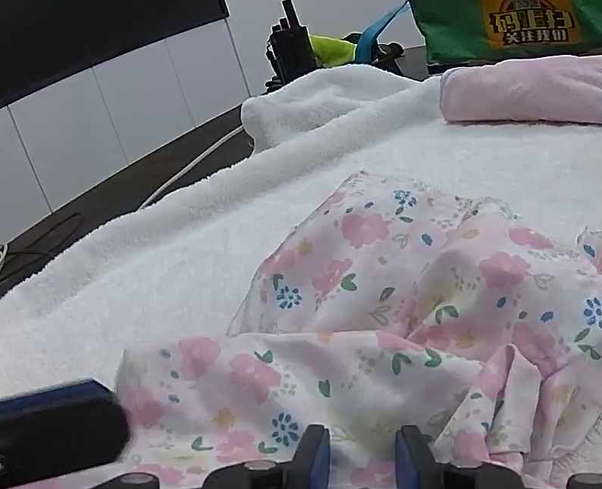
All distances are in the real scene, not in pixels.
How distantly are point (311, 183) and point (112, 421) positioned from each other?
0.335 metres

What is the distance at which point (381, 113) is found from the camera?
51.1 centimetres

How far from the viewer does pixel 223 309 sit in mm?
311

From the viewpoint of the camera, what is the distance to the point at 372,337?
15.2 cm

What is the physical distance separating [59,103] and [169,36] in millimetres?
623

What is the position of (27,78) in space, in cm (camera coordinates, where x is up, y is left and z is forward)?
(61.3, 99.1, 184.8)

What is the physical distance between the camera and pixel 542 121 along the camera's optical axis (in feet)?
1.424

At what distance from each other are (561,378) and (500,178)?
0.761 feet

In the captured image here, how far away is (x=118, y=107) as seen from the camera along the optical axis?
216.7 centimetres

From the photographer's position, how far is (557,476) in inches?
5.40

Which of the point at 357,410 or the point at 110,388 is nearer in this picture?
the point at 357,410

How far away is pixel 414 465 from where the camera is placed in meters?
0.101

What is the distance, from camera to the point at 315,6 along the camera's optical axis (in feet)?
9.463

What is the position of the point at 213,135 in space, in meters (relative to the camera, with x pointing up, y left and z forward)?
(0.156, 0.126, 0.807)

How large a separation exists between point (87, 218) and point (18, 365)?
12.86 inches

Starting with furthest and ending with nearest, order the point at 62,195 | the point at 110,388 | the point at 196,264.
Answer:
the point at 62,195 > the point at 196,264 > the point at 110,388

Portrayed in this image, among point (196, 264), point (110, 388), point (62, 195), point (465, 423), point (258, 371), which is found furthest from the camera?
point (62, 195)

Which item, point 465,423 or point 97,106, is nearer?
point 465,423

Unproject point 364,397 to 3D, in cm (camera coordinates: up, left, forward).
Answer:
(-3.9, -1.6, 14.2)

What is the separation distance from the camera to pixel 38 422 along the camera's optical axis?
0.417 ft

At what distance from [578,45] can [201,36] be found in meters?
2.149

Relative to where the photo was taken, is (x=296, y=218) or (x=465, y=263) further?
(x=296, y=218)
